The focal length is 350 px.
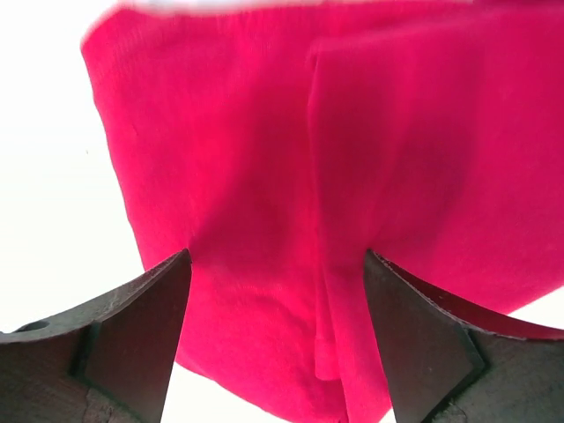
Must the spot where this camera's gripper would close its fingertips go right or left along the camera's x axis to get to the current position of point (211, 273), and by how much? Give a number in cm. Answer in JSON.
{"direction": "left", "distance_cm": 3.1}

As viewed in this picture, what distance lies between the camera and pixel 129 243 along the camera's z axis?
202mm

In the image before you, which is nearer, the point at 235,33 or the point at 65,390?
the point at 65,390

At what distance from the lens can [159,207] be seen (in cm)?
16.2

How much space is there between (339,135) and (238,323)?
0.104 meters

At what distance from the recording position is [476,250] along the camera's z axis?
152 mm

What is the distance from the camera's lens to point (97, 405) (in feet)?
0.243

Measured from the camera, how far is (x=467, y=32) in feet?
0.420

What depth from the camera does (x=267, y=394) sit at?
0.186 meters

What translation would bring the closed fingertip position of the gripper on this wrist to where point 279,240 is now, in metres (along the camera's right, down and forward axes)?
(0.002, -0.008, 0.009)

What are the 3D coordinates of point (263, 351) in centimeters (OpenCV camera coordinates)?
(-0.8, 7.1, 17.7)

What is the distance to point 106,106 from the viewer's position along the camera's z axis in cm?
15.4

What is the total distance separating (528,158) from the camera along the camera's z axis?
0.140 meters

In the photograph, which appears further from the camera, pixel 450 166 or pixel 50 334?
pixel 450 166

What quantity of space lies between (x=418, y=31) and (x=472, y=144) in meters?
0.050

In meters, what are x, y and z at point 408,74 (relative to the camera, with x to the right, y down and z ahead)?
(0.050, -0.054, 0.133)

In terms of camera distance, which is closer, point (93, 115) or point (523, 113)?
point (523, 113)

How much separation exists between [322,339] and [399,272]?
0.069 meters

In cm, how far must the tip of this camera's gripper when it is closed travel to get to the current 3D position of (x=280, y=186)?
3.2

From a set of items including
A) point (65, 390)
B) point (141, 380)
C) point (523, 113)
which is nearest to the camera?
point (65, 390)

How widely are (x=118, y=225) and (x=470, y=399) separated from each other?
0.617 feet

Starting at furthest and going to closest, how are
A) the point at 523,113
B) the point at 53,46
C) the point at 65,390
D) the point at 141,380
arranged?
the point at 53,46
the point at 523,113
the point at 141,380
the point at 65,390

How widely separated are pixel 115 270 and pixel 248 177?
0.383 feet

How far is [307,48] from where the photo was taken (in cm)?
13.4

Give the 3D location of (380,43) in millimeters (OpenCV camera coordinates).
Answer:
(38, -64, 130)

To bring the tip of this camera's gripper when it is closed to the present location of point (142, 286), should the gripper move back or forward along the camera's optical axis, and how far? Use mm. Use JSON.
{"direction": "back", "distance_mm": 46}
